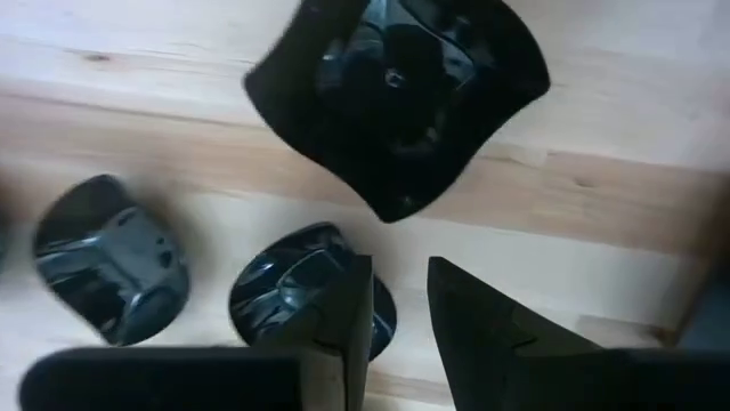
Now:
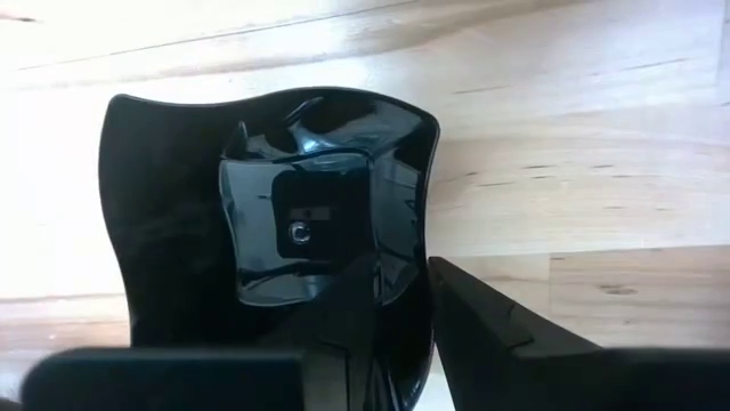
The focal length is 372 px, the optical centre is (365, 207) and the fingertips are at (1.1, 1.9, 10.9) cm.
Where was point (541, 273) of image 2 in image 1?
[536, 162]
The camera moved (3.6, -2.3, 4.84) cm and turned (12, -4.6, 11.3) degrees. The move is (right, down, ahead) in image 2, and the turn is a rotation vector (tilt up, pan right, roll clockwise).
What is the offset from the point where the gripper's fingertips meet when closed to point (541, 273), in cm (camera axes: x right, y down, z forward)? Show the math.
In image 1: (536, 162)
Lens distortion: small
Without the rotation = (536, 162) rotated by (-12, 4.6, -11.3) degrees = (566, 203)
Parallax in y = 203 - 273 = -70 px
Pixels from centre = 203 - 207 = -4 px
Depth = (focal length · move down - pixels from centre · move ahead) / parallax = (372 · (-2.3) - (-4) · 4.84) / (-70) = (-855.6 - (-19.36)) / (-70) = -836.24 / (-70) = 11.9 cm
Right of the camera = (x - centre x) · depth / focal length = (541 - 365) · 11.9 / 372 = 5.6 cm
Down from the camera = (y - centre y) · depth / focal length = (273 - 207) · 11.9 / 372 = 2.1 cm
Offset = (right, down, depth) - fingertips = (5.6, 2.1, 11.9) - (1.1, 1.9, 10.9) = (4.5, 0.2, 1.0) cm
Between the fingers? maybe
